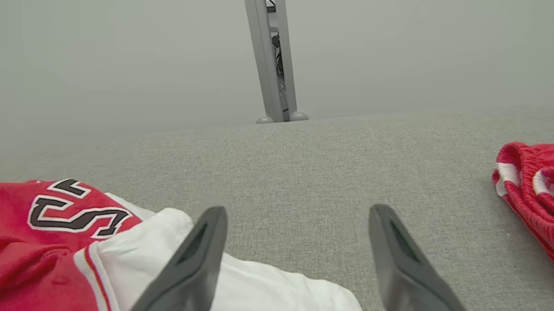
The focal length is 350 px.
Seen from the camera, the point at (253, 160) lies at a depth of 36.3 cm.
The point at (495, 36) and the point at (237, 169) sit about 56.4 cm from each other.
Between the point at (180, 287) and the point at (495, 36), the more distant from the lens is the point at (495, 36).
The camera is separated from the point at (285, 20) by 65.8 cm.
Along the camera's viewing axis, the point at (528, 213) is 21.3 cm out.
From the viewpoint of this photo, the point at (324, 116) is 75.4 cm away.
